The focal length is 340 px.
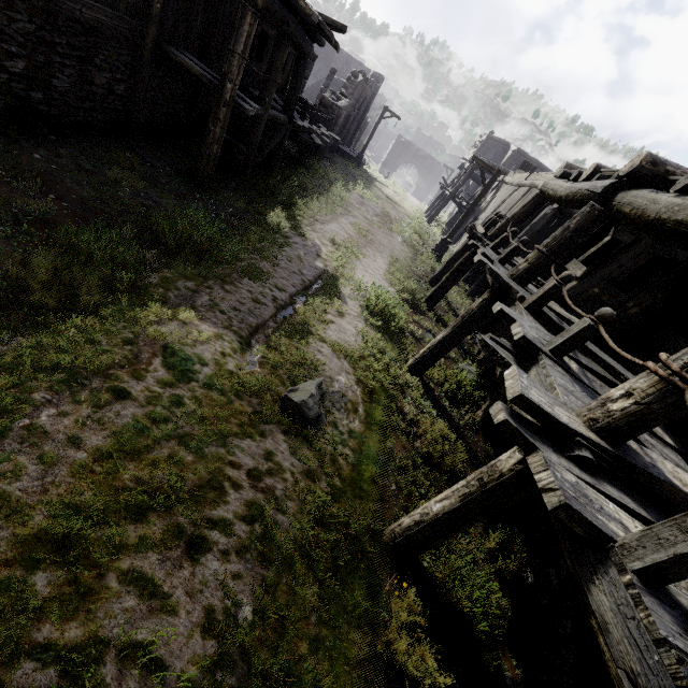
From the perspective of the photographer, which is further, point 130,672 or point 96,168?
point 96,168

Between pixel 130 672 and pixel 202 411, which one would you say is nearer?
pixel 130 672

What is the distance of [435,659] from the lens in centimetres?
373

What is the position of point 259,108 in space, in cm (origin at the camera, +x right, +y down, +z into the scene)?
(-229, -640, 933)

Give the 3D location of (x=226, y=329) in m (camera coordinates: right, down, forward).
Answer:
(-1.90, -0.23, 5.56)

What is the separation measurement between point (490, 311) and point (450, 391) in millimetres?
2272

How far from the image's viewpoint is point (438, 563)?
4688 mm

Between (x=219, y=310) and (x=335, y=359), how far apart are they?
2.24 meters

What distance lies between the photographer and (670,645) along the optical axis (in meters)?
1.68

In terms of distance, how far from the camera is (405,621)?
12.4 feet

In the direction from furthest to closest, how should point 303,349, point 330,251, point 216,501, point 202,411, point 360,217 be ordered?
1. point 360,217
2. point 330,251
3. point 303,349
4. point 202,411
5. point 216,501

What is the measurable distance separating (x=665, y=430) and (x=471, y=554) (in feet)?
10.2

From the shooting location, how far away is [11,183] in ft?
18.5

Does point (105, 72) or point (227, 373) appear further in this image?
point (105, 72)

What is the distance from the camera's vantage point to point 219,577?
3.07 m

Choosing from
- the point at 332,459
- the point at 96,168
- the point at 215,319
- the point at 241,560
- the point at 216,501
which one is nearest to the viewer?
the point at 241,560

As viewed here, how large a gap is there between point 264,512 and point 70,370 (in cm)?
260

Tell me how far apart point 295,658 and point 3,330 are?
4.37m

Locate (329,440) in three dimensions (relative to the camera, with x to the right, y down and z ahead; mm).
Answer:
(-205, 1360, 4863)

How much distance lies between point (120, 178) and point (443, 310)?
34.1ft

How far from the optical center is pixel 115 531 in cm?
292

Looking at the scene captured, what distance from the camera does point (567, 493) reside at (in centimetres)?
226

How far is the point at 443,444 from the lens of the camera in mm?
6504
